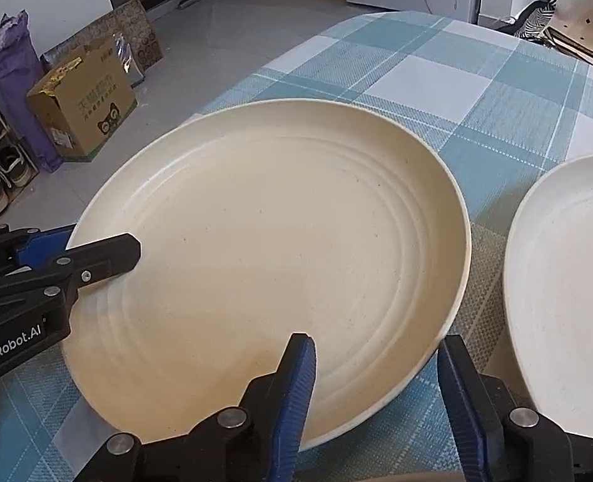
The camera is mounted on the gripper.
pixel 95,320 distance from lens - 7 in.
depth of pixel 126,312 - 7 in.
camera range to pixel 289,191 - 8 in.
